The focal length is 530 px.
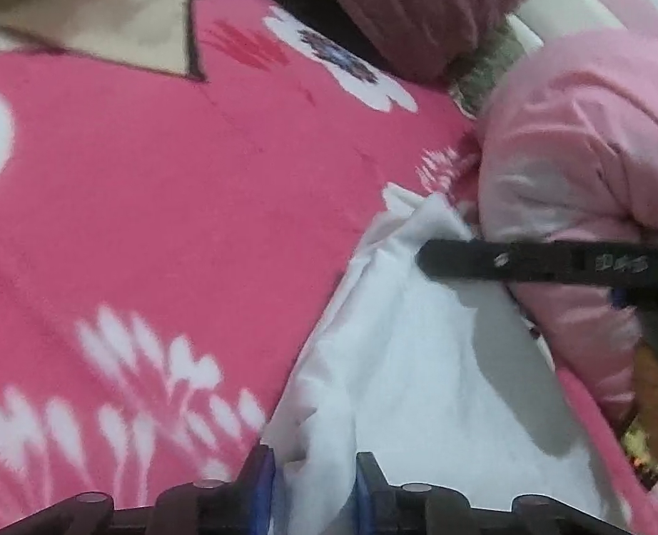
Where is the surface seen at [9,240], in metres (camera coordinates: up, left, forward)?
(0.013, 0.118, 0.173)

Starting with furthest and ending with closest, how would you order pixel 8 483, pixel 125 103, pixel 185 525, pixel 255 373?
pixel 125 103 > pixel 255 373 > pixel 8 483 > pixel 185 525

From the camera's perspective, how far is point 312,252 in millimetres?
295

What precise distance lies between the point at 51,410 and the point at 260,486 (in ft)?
0.260

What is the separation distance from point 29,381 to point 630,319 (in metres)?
0.425

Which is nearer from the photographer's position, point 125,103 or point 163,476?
point 163,476

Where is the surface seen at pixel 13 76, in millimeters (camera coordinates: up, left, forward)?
(108, 165, 237)

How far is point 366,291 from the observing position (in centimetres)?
22.3

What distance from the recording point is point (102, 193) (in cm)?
22.2

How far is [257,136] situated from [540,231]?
22.8 centimetres

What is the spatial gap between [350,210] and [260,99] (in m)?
0.120

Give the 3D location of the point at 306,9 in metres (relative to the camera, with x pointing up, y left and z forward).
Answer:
(0.375, 0.030, 0.710)

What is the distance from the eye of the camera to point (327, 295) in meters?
0.276

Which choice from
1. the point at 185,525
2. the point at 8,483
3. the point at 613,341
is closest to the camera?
the point at 185,525

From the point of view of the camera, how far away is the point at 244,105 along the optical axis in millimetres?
374

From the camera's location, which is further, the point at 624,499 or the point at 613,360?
the point at 613,360

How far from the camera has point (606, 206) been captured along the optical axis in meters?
0.389

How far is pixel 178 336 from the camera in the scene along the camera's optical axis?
19.5 centimetres

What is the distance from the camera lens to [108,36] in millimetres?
304

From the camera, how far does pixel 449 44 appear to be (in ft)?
2.656

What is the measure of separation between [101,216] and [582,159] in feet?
1.089

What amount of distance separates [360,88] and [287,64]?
0.410 feet

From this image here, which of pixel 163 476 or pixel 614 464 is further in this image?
pixel 614 464
